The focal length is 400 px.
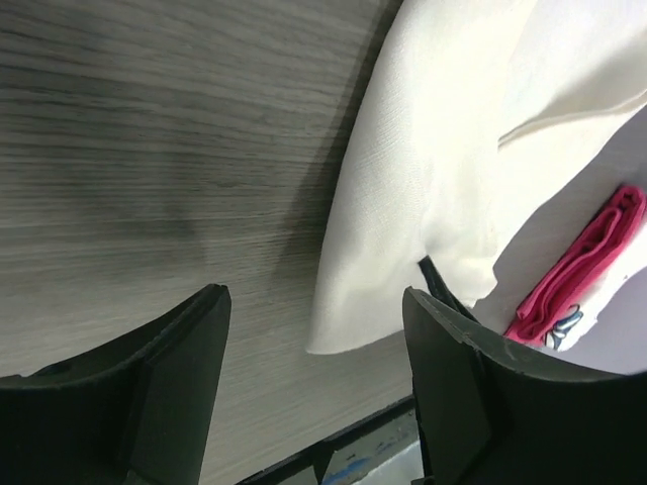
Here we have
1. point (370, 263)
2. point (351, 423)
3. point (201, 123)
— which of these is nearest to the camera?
point (201, 123)

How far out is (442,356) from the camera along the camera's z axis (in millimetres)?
99

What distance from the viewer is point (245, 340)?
206 mm

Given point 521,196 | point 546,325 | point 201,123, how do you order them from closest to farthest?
point 201,123
point 521,196
point 546,325

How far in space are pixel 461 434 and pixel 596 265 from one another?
491mm

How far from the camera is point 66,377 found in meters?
0.063

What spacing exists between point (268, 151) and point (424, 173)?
8.1cm

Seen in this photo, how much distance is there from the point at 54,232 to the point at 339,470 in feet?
1.314

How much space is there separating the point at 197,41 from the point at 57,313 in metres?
0.101

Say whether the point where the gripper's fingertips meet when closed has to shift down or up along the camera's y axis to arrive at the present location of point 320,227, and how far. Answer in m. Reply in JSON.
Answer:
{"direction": "up", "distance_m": 0.026}

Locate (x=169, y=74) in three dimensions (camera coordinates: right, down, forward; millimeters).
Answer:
(-45, -49, 114)

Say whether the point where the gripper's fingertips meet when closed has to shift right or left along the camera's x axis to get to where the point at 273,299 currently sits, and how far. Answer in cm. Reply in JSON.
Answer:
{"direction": "left", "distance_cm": 2.2}

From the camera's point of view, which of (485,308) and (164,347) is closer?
(164,347)

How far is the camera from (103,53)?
10.2 centimetres

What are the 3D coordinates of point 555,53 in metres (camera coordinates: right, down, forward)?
(0.134, -0.111, 0.228)

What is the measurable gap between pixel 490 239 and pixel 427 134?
0.115 metres

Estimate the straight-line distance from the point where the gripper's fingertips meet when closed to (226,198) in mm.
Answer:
49

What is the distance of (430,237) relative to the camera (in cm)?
23.2

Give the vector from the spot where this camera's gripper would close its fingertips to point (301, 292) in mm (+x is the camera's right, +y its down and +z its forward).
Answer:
(-9, 7, 63)

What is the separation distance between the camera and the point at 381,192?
0.180 metres

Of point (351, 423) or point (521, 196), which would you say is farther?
point (351, 423)

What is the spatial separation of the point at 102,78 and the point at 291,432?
279 mm

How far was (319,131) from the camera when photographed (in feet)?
0.522

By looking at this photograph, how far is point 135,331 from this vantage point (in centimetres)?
9.5

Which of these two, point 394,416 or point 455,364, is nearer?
point 455,364

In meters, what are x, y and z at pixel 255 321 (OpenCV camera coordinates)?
(-0.035, 0.039, 0.202)

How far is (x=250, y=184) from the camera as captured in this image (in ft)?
0.502
